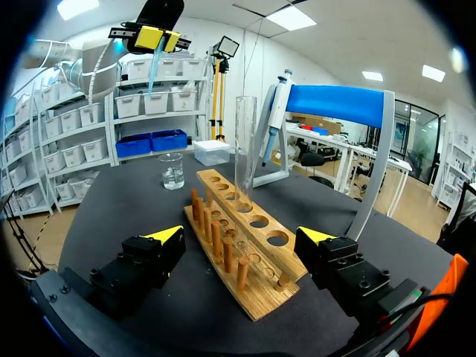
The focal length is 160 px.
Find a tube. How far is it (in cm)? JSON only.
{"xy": [245, 103], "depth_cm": 13.2}
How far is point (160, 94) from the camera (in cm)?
131.4
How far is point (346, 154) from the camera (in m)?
1.48
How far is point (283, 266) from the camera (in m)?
0.11
